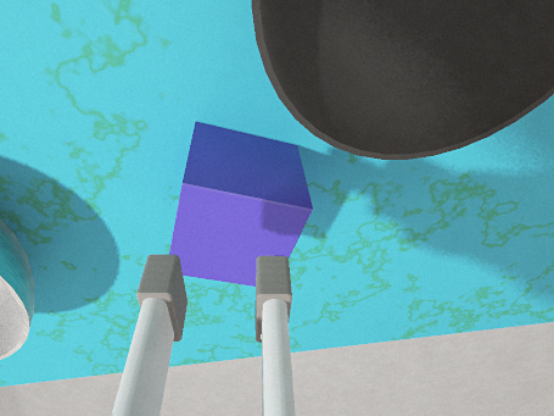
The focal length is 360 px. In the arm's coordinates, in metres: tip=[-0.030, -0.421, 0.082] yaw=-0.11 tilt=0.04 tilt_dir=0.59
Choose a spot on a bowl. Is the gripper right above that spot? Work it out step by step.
Bowl: at (434, 20)
Where the gripper would land: (228, 119)
Error right in the image ≈ 0.101 m
Error up in the image ≈ 0.053 m
Image right, in the arm's axes = (cos(yaw), sin(yaw)) = (cos(-0.11), sin(-0.11)) = (0.994, -0.110)
Image up, in the arm's axes = (-sin(yaw), cos(yaw)) = (0.110, 0.994)
Move = error right * image right + error up * image up = 0.101 * (0.994, -0.110) + 0.053 * (0.110, 0.994) = (0.106, 0.042) m
Target = tip + move = (-0.030, -0.421) + (0.106, 0.042) = (0.076, -0.379) m
Distance to move = sqrt(0.106^2 + 0.042^2) = 0.114 m
Lined up (within 0.02 m)? 0.114 >= 0.02, so no
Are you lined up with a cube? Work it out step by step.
Cube: at (238, 204)
Where the gripper would land: (228, 119)
Error right in the image ≈ 0.005 m
Error up in the image ≈ -0.012 m
Image right, in the arm's axes = (cos(yaw), sin(yaw)) = (cos(-0.11), sin(-0.11)) = (0.994, -0.110)
Image up, in the arm's axes = (-sin(yaw), cos(yaw)) = (0.110, 0.994)
Move = error right * image right + error up * image up = 0.005 * (0.994, -0.110) + (-0.012) * (0.110, 0.994) = (0.004, -0.012) m
Target = tip + move = (-0.030, -0.421) + (0.004, -0.012) = (-0.026, -0.433) m
Distance to move = sqrt(0.004^2 + (-0.012)^2) = 0.013 m
Lined up (within 0.02 m)? 0.013 < 0.02, so yes
